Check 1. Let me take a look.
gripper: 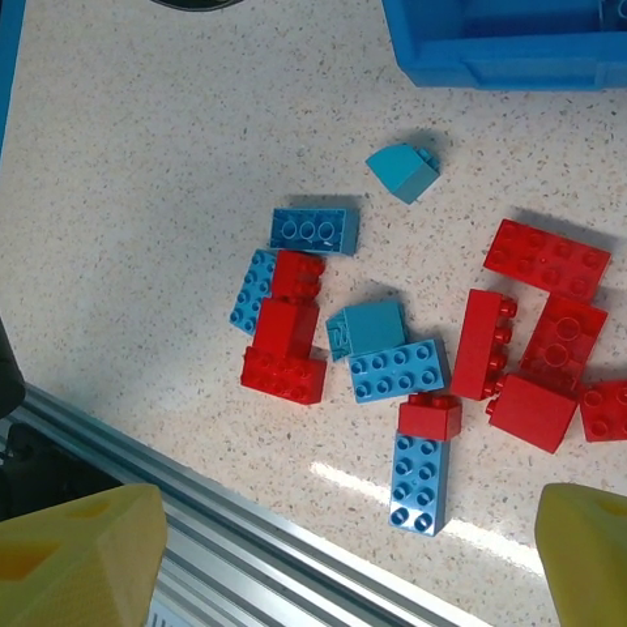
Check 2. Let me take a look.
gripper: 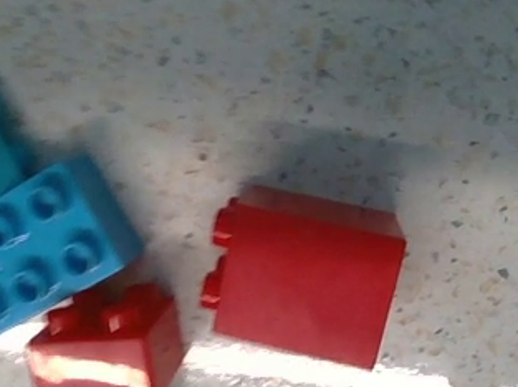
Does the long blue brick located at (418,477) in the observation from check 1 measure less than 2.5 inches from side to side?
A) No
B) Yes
B
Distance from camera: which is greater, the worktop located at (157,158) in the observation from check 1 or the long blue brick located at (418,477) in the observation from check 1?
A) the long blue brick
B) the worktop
B
